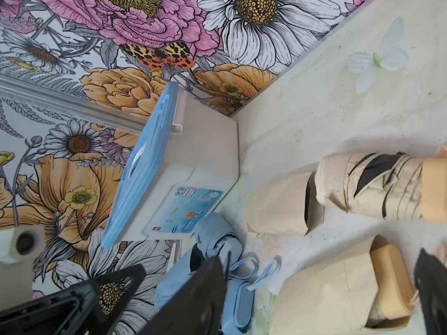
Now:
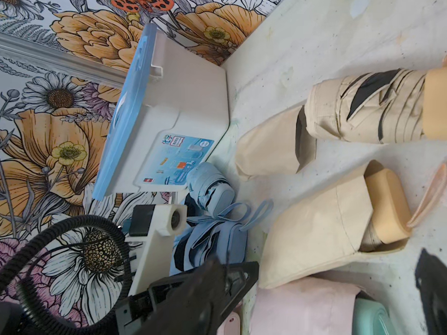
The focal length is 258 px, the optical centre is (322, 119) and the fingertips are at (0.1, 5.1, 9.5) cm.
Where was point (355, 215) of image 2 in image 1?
[362, 292]
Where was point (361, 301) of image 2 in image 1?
out of view
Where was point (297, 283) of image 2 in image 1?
out of view
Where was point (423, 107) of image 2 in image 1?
[421, 193]
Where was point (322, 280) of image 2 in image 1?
out of view
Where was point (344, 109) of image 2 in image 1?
[351, 186]
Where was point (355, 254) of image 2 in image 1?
[362, 329]
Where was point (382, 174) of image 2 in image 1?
[386, 250]
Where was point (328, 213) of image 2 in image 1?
[336, 286]
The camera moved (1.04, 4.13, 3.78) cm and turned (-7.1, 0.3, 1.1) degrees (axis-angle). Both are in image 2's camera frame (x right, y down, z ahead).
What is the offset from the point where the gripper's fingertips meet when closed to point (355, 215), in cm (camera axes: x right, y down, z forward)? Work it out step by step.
Same point in image 1: (362, 292)
Lens distortion: small, but non-square pixels can throw off triangulation
Depth by eye: about 21.3 cm
Right of the camera: about 2.8 cm
Down from the camera: about 7.4 cm
Offset = (right, down, depth) - fingertips = (2.8, 7.4, 21.3) - (0.1, 5.1, 9.5) = (2.7, 2.3, 11.8) cm
Between the fingers? no
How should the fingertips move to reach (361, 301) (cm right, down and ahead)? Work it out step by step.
Same point in image 1: out of view, so can't triangulate
Depth by eye: about 21.0 cm
Right of the camera: about 3.2 cm
Down from the camera: about 13.8 cm
Offset = (right, down, depth) - fingertips = (3.2, 13.8, 21.0) - (0.1, 5.1, 9.5) = (3.1, 8.7, 11.5) cm
Between the fingers? no
